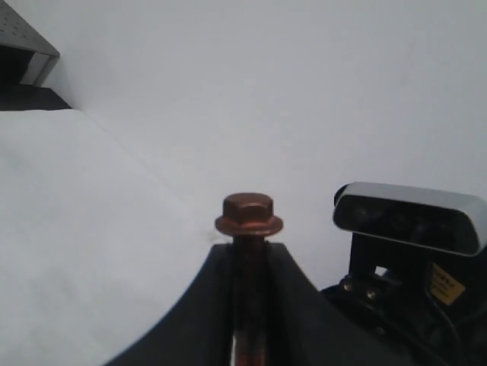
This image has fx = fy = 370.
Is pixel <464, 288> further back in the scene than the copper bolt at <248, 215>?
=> yes
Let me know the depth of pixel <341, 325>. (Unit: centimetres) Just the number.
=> 7.3
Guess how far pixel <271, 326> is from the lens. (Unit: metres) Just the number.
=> 0.096
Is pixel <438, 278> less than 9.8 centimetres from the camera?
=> no
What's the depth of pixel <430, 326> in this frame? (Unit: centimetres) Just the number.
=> 19.4
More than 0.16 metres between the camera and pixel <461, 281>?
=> yes
